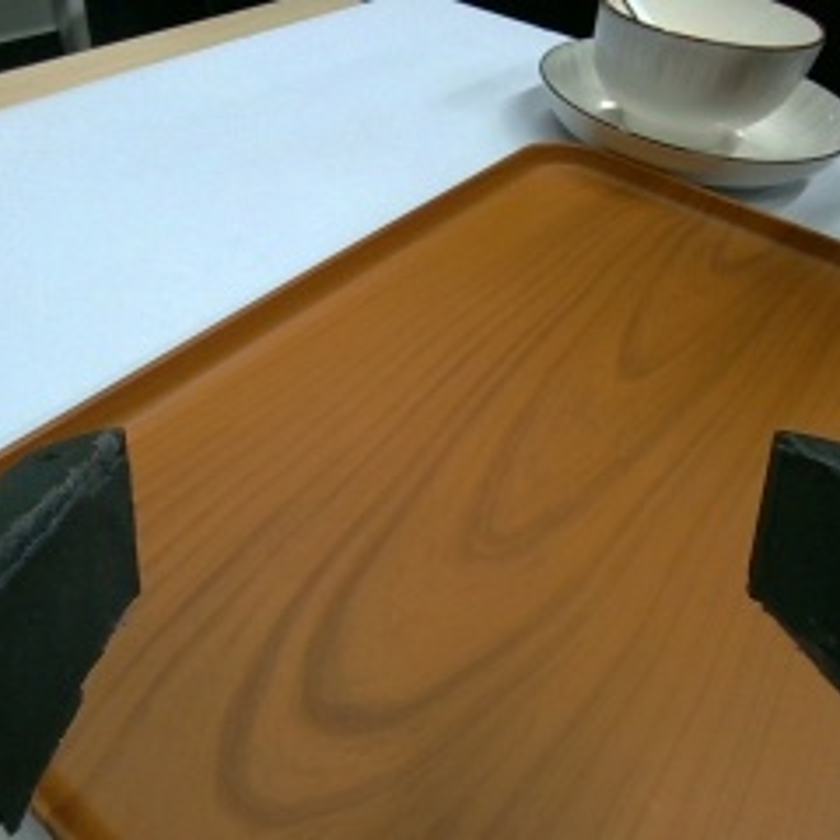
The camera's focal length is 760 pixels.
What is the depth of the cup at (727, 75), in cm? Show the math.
Real span ≈ 9.9 cm
Edges: (600, 75), (803, 75)
Span in the image = 803 - 600 = 203 px
Depth = focal length · real span / span in the image = 760 · 9.9 / 203 = 37.1 cm
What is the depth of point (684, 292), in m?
0.32
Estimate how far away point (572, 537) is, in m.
0.22
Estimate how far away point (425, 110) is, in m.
0.44
